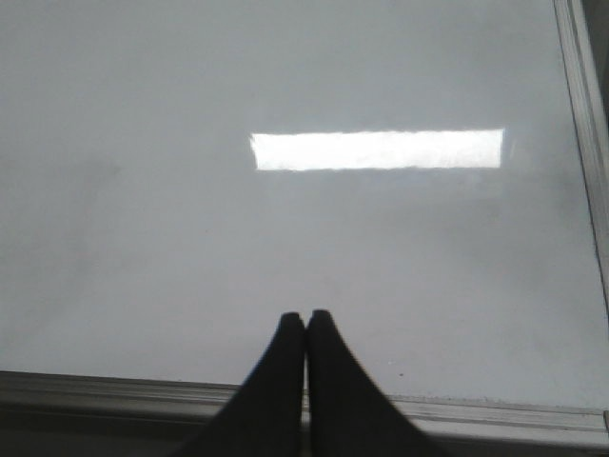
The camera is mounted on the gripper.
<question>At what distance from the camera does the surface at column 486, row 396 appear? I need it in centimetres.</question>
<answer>Approximately 26.1 cm.</answer>
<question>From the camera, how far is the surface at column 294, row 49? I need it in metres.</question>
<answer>Around 0.345 m.</answer>
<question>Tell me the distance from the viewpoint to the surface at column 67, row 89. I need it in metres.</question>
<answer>Estimated at 0.349 m.</answer>
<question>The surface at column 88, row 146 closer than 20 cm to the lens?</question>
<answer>no</answer>
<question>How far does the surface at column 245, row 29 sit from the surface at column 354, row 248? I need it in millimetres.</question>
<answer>roughly 187 mm</answer>
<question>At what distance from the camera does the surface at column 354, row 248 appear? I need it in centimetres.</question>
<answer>Looks like 29.4 cm.</answer>
